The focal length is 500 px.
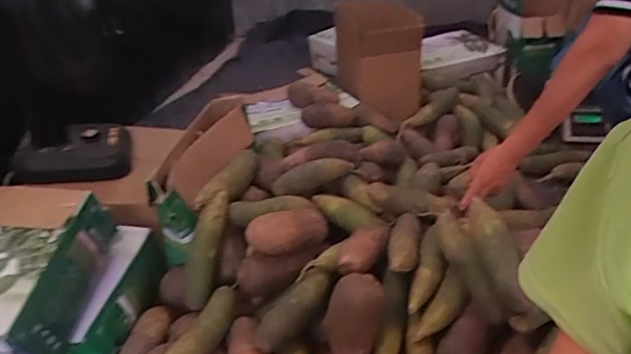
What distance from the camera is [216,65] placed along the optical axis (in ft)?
7.421

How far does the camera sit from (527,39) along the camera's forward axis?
176.4cm

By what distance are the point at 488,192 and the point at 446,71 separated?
81.0cm

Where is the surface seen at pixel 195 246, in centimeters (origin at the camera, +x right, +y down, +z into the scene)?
(-23.0, 13.3, 96.1)

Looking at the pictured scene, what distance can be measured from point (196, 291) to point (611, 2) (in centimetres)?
92.9

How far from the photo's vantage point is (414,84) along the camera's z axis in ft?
5.120

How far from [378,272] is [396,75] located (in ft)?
2.545

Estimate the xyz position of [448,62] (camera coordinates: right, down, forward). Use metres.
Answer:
(0.474, -0.410, 1.792)

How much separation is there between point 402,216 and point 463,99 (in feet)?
2.103

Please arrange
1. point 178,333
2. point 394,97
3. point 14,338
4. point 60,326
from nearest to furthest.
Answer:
1. point 14,338
2. point 60,326
3. point 178,333
4. point 394,97

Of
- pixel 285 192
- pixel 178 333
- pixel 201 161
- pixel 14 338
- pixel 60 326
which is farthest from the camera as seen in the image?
pixel 201 161

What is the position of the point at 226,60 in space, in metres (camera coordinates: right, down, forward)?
(-0.413, -0.543, 2.333)

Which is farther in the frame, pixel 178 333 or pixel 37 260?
pixel 178 333

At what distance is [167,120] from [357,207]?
1.150 m

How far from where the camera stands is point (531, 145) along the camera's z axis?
3.244ft

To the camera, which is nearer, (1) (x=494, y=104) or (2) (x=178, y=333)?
(2) (x=178, y=333)

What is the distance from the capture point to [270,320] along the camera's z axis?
81.9 cm

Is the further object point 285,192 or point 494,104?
point 494,104

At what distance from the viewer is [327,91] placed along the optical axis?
63.16 inches

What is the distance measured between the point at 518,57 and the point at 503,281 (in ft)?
4.513

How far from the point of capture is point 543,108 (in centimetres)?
95.5

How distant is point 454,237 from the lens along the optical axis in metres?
0.857

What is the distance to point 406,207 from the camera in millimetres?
1019
